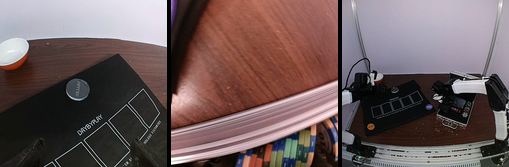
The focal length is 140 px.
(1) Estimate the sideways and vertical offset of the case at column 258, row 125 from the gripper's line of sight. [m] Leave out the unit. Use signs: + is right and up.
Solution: (-0.007, +0.034)
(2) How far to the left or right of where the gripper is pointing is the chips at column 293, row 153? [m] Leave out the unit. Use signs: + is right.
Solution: +0.012
